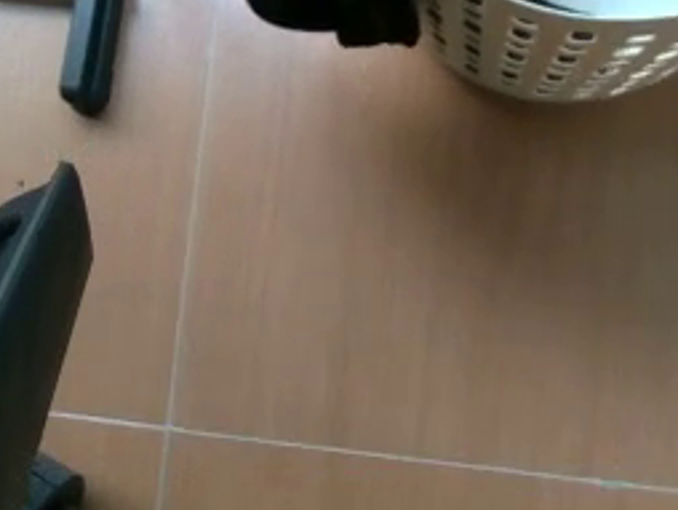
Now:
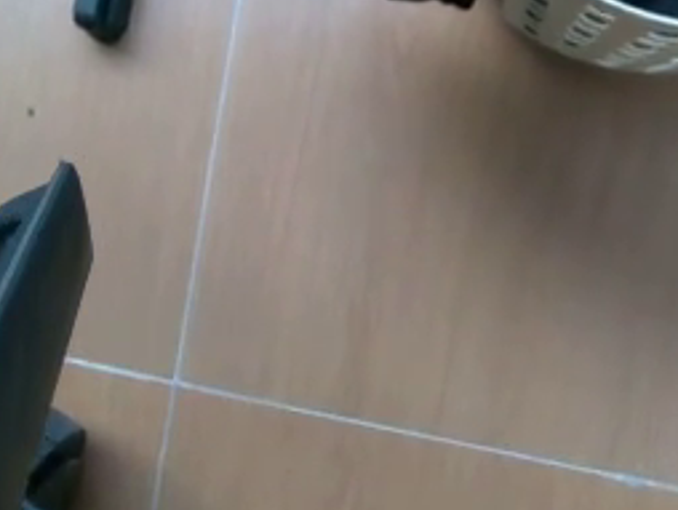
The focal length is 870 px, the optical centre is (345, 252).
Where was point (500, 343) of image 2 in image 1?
[473, 362]
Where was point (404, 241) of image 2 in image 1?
[375, 275]
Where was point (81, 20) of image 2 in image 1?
[66, 95]
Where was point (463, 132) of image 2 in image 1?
[421, 171]
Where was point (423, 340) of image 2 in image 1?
[400, 366]
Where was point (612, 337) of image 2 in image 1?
[576, 348]
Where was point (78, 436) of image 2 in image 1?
[76, 483]
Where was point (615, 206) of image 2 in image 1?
[565, 227]
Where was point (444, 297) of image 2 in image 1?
[417, 324]
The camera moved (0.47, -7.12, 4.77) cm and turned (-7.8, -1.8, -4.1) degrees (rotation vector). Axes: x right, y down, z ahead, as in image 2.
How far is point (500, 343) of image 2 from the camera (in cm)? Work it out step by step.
Same point in image 1: (473, 362)
Lens distortion: small
Corrected for the turn = (473, 362) rotated by (7.8, 1.8, 4.1) degrees = (496, 253)
Parallax in y = 253 − 343 = -90 px
Pixels from centre = 253 − 252 = 1 px
Depth = (focal length × move down − pixels from centre × move ahead) / parallax = (870 × (-7.12) − 1 × 4.77) / (-90) = (-6194.4 − 4.77) / (-90) = -6199.17 / (-90) = 68.9 cm
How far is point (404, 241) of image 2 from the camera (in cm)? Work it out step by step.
Same point in image 1: (375, 275)
Lens distortion: small
Corrected for the turn = (375, 275) rotated by (7.8, 1.8, 4.1) degrees = (405, 159)
Parallax in y = 159 − 241 = -82 px
Pixels from centre = 159 − 252 = -93 px
Depth = (focal length × move down − pixels from centre × move ahead) / parallax = (870 × (-7.12) − (-93) × 4.77) / (-82) = (-6194.4 − (-443.61)) / (-82) = -5750.79 / (-82) = 70.1 cm
